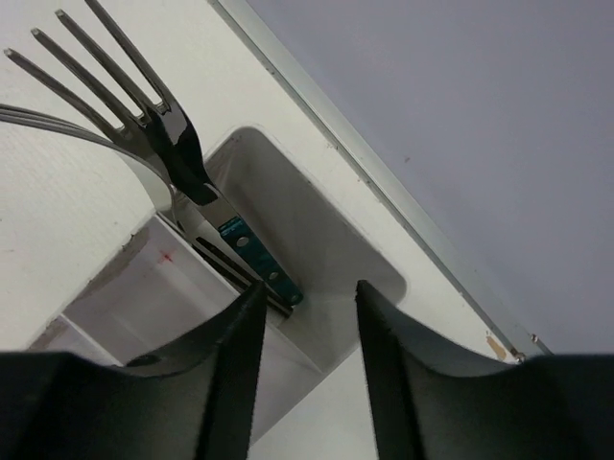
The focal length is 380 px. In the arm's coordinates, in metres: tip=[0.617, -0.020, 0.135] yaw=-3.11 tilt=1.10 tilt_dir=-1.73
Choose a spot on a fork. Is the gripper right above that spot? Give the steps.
Fork: pixel (160, 134)
Going straight down, the gripper lands at: (251, 292)
Gap right in the image ≈ -0.058 m
Gap up in the image ≈ 0.043 m
Image right, in the arm's axes = (cos(yaw), sin(yaw)) = (cos(-3.11), sin(-3.11)) = (-1.000, -0.032)
Image up, in the arm's axes = (-sin(yaw), cos(yaw)) = (0.032, -1.000)
Move = gap right × image right + gap up × image up = -0.058 × (-1.000, -0.032) + 0.043 × (0.032, -1.000) = (0.059, -0.041) m
Target = tip + move = (0.617, -0.020) + (0.059, -0.041) = (0.676, -0.061) m
Distance to move = √(0.059² + (-0.041)²) = 0.072 m
Lined up (within 0.02 m)? 0.072 ≥ 0.02, so no
